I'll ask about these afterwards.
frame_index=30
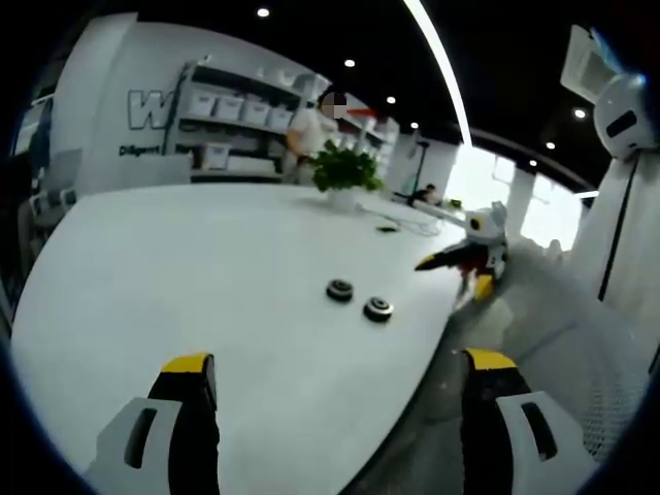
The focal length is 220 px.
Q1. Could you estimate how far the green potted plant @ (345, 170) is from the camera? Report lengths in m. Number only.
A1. 0.88

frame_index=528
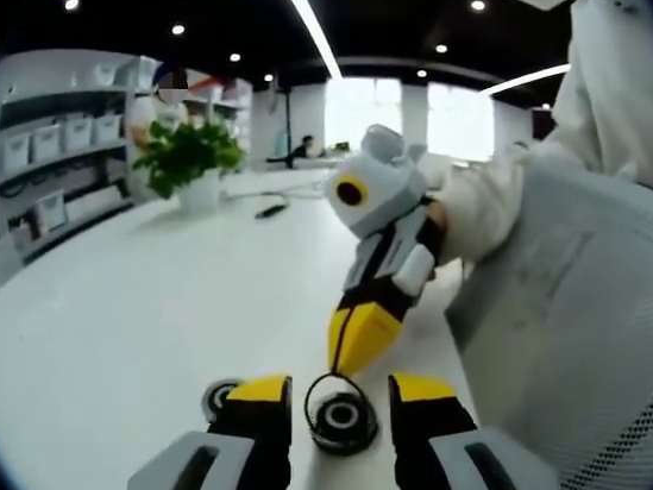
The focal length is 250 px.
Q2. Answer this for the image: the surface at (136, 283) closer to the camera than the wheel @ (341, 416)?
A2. no

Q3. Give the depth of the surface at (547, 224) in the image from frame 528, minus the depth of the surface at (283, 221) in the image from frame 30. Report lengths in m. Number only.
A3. -0.48

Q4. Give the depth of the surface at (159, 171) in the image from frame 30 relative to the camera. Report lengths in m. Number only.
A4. 0.82

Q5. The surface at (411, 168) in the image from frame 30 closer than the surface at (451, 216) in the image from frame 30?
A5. no

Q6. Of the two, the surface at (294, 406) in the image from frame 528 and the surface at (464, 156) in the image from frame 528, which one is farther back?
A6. surface at (464, 156) in the image from frame 528

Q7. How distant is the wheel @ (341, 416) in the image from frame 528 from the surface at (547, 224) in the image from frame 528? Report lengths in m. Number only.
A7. 0.23

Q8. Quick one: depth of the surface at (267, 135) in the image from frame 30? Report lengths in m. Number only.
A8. 2.61

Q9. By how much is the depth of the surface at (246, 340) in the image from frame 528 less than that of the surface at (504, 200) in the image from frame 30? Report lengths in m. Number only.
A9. 3.64

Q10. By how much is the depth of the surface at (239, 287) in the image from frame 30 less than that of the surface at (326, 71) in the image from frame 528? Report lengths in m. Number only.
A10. 4.13

